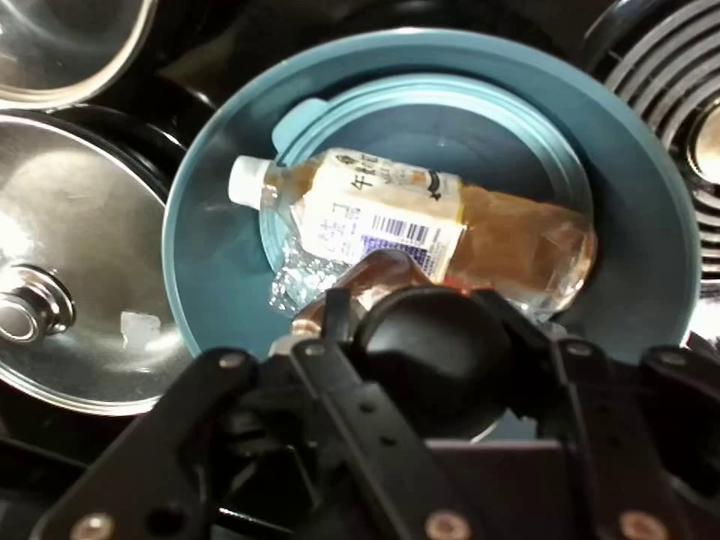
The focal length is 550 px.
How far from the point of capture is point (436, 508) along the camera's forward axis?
0.072 metres

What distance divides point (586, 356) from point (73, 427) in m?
0.569

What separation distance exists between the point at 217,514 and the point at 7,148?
1.364 ft

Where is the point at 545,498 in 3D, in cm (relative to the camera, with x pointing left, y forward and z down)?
(-2.8, 8.5, 3.4)

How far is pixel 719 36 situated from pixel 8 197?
52.2cm

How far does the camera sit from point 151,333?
1.328 ft

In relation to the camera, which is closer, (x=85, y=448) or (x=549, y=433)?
(x=549, y=433)

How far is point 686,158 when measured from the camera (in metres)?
0.385

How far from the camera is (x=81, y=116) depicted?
40.7cm

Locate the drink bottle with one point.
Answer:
(391, 202)

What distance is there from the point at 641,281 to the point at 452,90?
149 millimetres

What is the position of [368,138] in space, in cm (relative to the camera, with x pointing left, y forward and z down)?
(-0.5, 33.3, -7.9)

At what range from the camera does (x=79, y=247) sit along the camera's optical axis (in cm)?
46.8

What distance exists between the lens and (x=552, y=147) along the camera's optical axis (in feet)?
1.042

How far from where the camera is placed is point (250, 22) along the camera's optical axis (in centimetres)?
38.0

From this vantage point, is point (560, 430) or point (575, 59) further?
point (575, 59)

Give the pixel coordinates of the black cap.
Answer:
[436,367]

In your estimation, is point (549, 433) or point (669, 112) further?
point (669, 112)

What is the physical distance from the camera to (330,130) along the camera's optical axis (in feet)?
1.045
